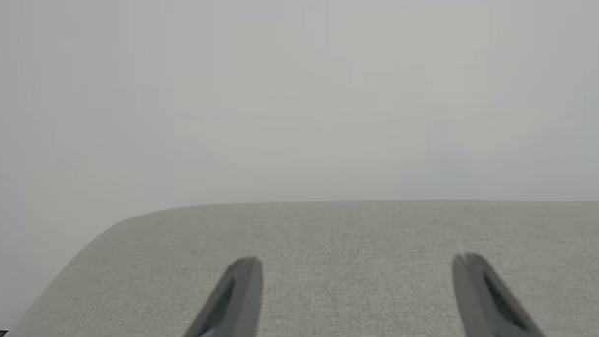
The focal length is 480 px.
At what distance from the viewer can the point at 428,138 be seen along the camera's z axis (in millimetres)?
681

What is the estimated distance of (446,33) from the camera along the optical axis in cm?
61.7

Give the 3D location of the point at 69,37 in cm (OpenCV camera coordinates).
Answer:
(-29.8, -17.0, 67.3)

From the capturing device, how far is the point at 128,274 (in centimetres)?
44.3

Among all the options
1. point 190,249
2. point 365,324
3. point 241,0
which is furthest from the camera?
point 241,0

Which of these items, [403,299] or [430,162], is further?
[430,162]

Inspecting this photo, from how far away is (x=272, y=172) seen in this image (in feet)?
2.390

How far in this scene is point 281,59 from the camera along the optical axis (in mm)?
657

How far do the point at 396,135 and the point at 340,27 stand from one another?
169 mm

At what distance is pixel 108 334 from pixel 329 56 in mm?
431

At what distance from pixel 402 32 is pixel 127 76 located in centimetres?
37.4

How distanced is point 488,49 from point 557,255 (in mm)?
336

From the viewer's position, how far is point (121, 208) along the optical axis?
2.578ft

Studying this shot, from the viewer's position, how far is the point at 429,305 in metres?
0.344

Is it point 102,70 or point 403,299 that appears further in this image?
point 102,70

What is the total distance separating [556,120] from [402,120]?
0.221m

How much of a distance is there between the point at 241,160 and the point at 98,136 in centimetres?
20.6

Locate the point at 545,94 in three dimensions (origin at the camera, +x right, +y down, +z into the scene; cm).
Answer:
(34.2, -10.5, 63.9)

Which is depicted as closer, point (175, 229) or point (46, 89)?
point (175, 229)

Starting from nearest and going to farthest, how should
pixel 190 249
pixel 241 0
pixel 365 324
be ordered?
pixel 365 324
pixel 190 249
pixel 241 0

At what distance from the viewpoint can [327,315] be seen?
1.139 ft

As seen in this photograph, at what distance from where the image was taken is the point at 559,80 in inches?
24.80

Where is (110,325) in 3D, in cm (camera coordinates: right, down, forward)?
(-14.1, 11.8, 37.3)
